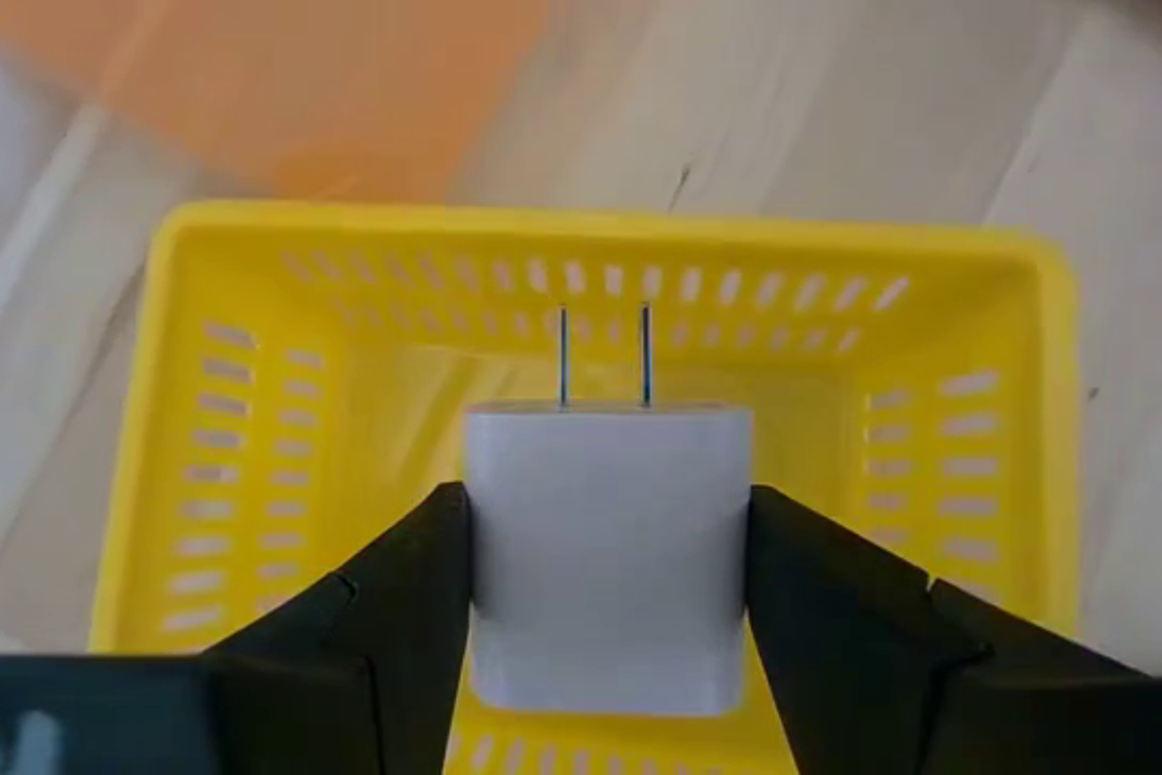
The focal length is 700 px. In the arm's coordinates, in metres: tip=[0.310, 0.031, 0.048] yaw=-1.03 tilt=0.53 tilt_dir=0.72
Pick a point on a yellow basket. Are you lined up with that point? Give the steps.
Yellow basket: pixel (345, 319)
Where the gripper would land: (585, 516)
Gap right in the picture ≈ -0.057 m
Gap up in the picture ≈ 0.046 m
Picture right, in the arm's axes = (cos(yaw), sin(yaw)) = (cos(-1.03), sin(-1.03)) = (0.515, -0.857)
Picture up, in the arm's axes = (-sin(yaw), cos(yaw)) = (0.857, 0.515)
Move = gap right × picture right + gap up × picture up = -0.057 × (0.515, -0.857) + 0.046 × (0.857, 0.515) = (0.010, 0.073) m
Target = tip + move = (0.310, 0.031) + (0.010, 0.073) = (0.320, 0.104) m
Distance to move = √(0.010² + 0.073²) = 0.074 m
Lined up (within 0.02 m)? 0.074 ≥ 0.02, so no
